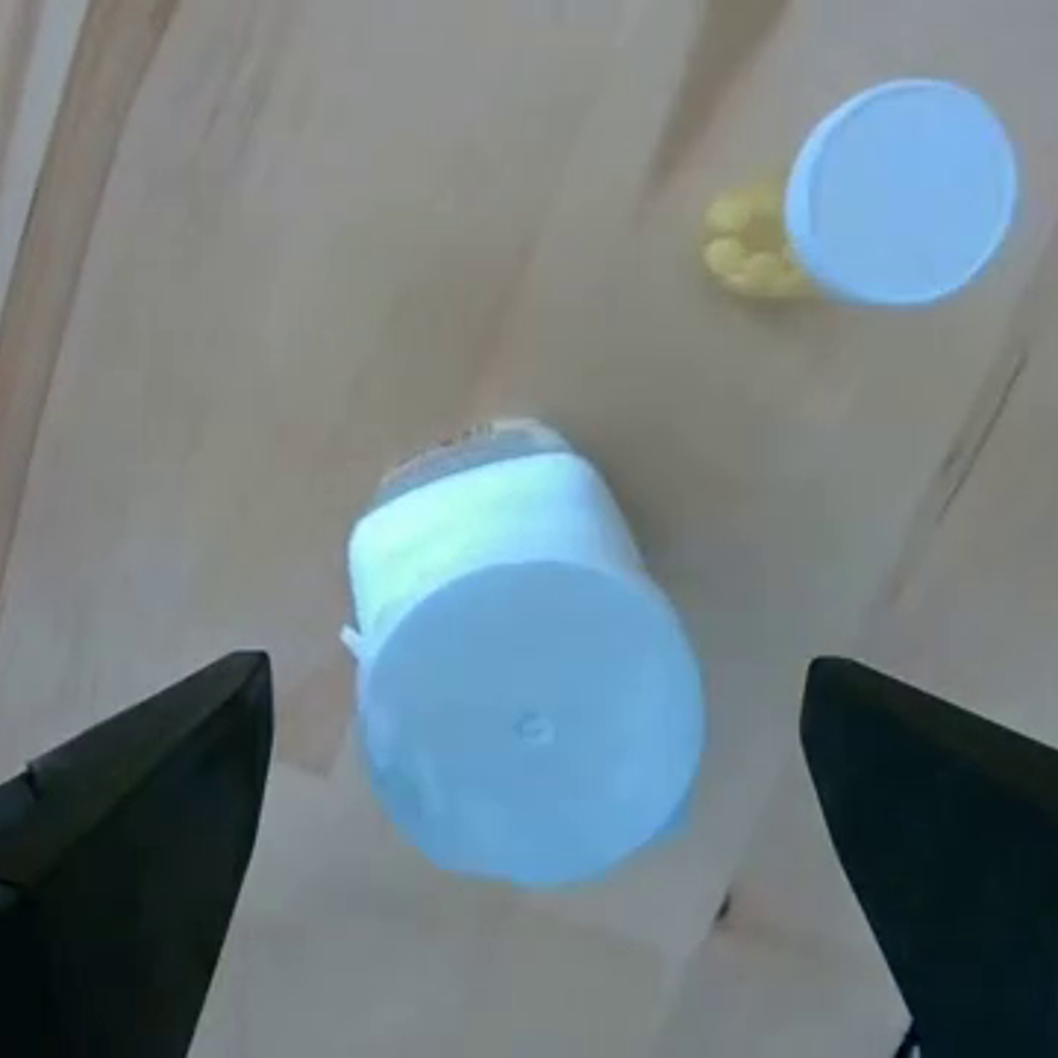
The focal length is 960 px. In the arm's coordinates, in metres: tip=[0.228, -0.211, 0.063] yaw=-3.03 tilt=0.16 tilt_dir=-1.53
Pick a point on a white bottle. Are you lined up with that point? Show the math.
White bottle: at (518, 697)
Spot straight below the gripper: (559, 704)
Error right in the picture ≈ -0.005 m
Error up in the picture ≈ 0.006 m
Picture right, in the arm's axes = (cos(yaw), sin(yaw)) = (cos(-3.03), sin(-3.03)) = (-0.994, -0.111)
Picture up, in the arm's axes = (-sin(yaw), cos(yaw)) = (0.111, -0.994)
Move = error right × picture right + error up × picture up = -0.005 × (-0.994, -0.111) + 0.006 × (0.111, -0.994) = (0.006, -0.005) m
Goal = tip + move = (0.228, -0.211) + (0.006, -0.005) = (0.234, -0.216) m
Distance to move = √(0.006² + (-0.005)²) = 0.008 m
Lined up (within 0.02 m)? 0.008 < 0.02, so yes
